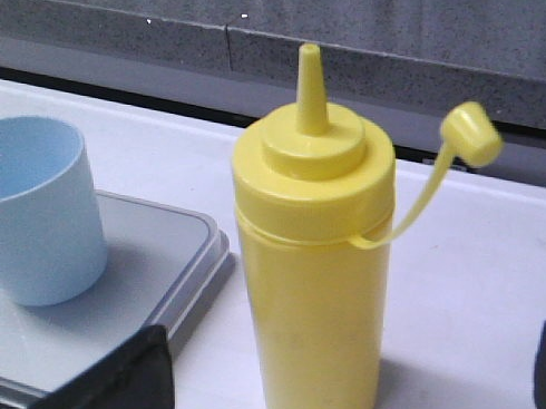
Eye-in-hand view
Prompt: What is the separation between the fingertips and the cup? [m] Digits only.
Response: 0.216

